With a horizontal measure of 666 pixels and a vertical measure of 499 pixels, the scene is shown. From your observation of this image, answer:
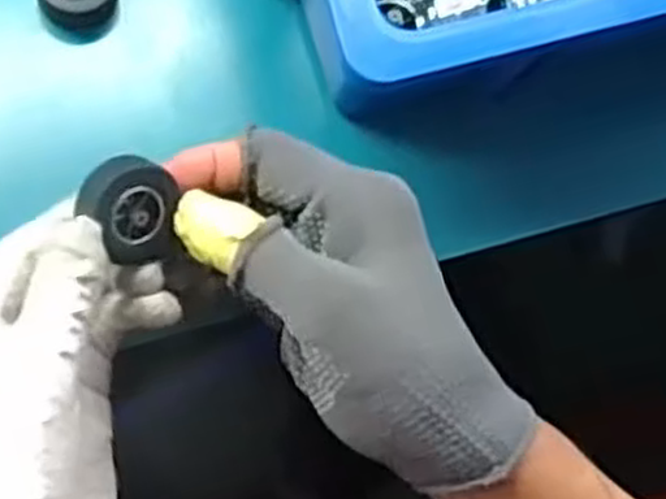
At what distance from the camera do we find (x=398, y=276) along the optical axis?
34.9 centimetres

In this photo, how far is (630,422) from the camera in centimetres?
123.3

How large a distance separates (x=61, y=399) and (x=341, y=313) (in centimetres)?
9.9

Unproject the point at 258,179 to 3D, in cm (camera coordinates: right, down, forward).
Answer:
(-3.0, -2.6, 35.9)

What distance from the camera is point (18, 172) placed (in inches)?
30.18

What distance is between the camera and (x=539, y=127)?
0.493m

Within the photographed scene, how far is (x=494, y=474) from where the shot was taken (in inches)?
13.85

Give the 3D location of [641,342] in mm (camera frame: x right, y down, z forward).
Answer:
(344, 111, 1205)

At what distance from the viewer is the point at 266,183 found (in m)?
0.359

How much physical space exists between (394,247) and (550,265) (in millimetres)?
923

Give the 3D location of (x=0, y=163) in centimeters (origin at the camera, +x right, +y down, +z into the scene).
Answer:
(-28.0, -7.4, 76.6)

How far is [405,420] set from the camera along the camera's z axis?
0.340 meters

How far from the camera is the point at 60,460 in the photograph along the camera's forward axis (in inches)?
12.17

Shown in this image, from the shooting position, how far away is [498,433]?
0.349 m
